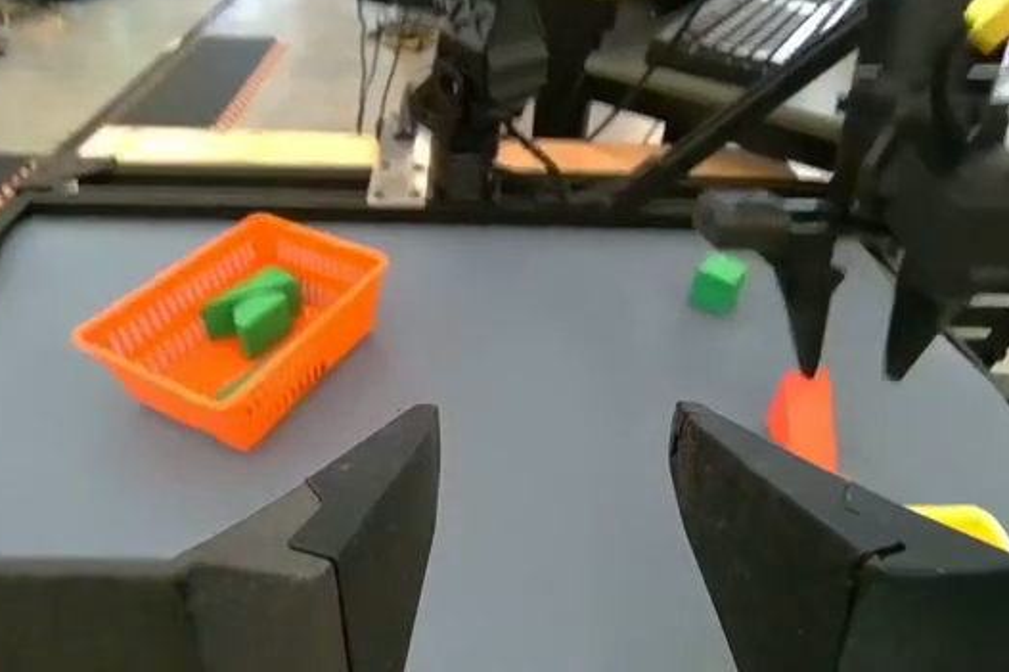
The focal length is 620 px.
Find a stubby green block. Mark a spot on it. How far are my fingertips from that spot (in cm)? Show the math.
Where the fingertips would meet: pixel (555, 442), depth ≈ 11.0 cm
Stubby green block: pixel (718, 278), depth ≈ 45.7 cm
Forward = object depth - fingertip depth = 45.7 - 11.0 = 34.7 cm
Right of the fingertips ≈ 15.3 cm
Down from the fingertips ≈ -6.0 cm
Straight-line distance = sqrt(forward^2 + right^2 + down^2) = sqrt(34.7^2 + 15.3^2 + (-6.0)^2) = 38.4 cm
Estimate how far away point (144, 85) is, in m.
2.855
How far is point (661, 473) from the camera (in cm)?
35.9
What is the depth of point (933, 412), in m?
0.403
